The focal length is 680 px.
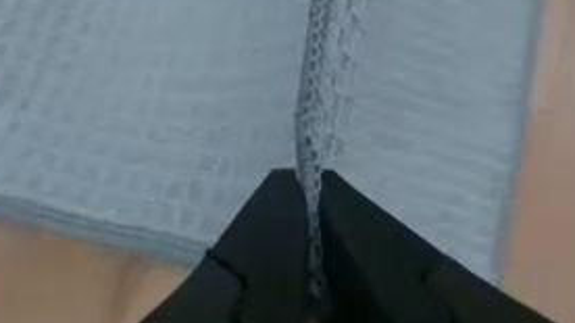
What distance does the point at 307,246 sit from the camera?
82 mm

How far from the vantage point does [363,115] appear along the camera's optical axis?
0.244 m

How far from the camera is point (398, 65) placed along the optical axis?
0.820ft

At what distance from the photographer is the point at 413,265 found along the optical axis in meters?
0.074

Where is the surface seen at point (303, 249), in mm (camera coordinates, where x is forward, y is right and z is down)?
(79, 2, 10)

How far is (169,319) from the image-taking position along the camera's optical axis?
0.062 meters

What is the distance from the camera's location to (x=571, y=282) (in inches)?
10.69

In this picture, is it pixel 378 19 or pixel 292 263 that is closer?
pixel 292 263

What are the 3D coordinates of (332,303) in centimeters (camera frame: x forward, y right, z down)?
(8.8, 0.5, 1.8)

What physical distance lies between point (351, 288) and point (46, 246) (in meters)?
0.153

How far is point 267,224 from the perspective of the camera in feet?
0.279

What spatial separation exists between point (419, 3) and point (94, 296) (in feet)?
0.511

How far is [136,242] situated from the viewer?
0.692 ft

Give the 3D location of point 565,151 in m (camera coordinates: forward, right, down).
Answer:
(0.274, 0.109, -0.005)

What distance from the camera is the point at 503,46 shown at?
266 mm

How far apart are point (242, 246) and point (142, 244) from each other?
140 mm

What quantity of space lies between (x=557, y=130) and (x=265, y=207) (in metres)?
0.213

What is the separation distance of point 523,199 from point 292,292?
0.217 meters

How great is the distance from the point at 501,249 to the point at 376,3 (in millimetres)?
103
